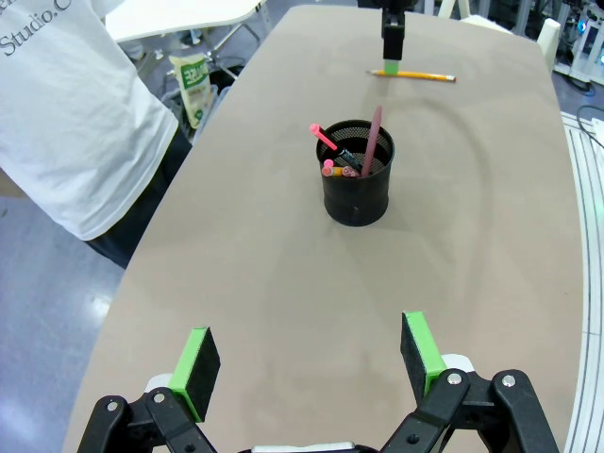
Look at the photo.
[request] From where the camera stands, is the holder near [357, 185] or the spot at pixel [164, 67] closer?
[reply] The holder near [357, 185] is closer.
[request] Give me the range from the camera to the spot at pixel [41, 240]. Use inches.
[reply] Depth: 69.2 in.
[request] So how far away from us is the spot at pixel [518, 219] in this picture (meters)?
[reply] It's 0.389 m away.
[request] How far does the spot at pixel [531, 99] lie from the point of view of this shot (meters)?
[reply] That's 0.481 m.
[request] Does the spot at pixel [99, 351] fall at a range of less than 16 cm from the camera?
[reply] No.
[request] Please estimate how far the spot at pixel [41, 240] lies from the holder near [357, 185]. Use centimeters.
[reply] 225.2 cm or so.
